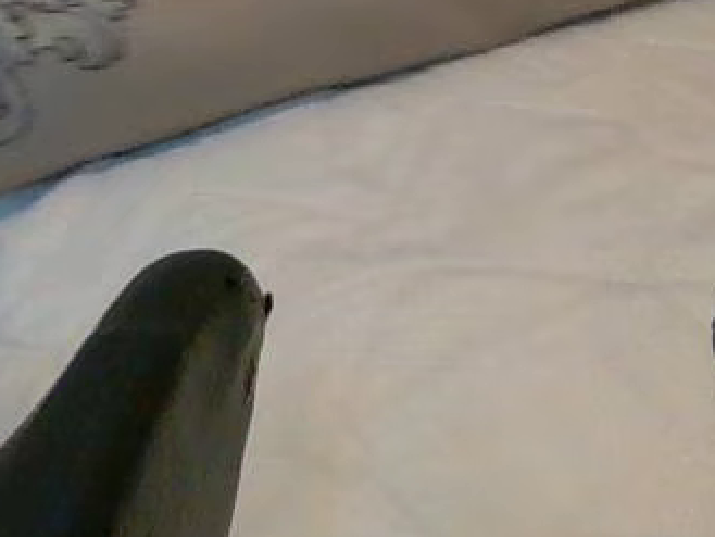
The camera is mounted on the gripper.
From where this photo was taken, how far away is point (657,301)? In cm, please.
34.4 cm
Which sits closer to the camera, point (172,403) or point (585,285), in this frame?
point (172,403)
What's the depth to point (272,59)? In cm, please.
43.4 cm
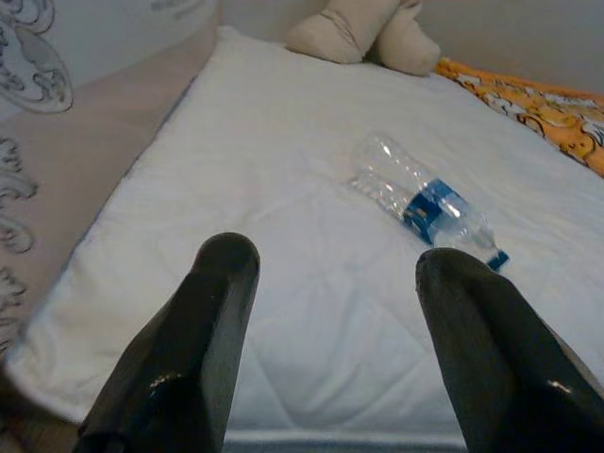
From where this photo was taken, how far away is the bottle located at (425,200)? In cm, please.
42.7 cm
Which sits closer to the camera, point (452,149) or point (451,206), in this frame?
point (451,206)
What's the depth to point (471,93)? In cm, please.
117.8 cm
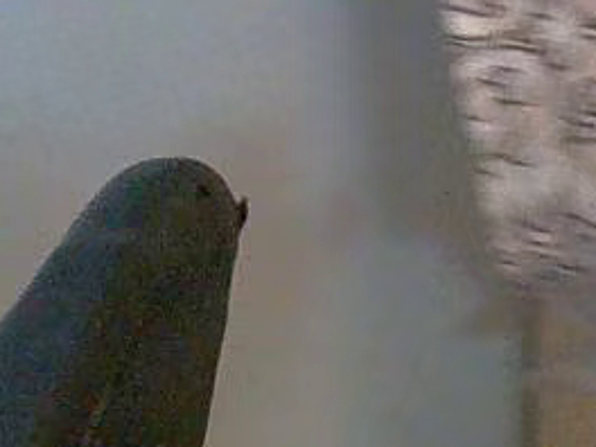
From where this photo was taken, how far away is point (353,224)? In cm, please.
60.8 cm
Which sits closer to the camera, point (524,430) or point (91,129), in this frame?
point (91,129)
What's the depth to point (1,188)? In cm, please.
56.8 cm
